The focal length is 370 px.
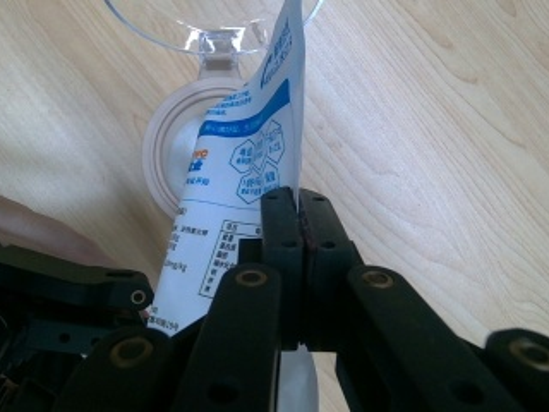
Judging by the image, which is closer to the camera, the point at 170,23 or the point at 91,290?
the point at 91,290

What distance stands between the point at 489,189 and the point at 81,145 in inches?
12.18

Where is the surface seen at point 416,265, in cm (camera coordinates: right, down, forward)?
(10.8, 4.6, 29.1)

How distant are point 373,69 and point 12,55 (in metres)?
0.26

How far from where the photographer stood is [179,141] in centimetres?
18.2

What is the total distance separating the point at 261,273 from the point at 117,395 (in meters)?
0.04

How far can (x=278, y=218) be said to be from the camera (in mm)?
96

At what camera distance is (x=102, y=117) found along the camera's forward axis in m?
0.26

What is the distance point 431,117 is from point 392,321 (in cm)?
26.3

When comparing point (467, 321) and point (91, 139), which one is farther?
point (467, 321)

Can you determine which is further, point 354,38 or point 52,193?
point 354,38

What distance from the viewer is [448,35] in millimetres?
289

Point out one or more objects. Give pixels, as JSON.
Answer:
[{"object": "clear plastic stemmed cup", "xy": [210, 35]}]

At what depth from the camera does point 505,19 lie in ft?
0.96

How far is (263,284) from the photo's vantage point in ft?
0.24

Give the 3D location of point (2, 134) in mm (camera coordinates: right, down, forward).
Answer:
(-193, -51, 255)

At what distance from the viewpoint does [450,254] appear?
11.56 inches

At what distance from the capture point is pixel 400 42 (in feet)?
0.94
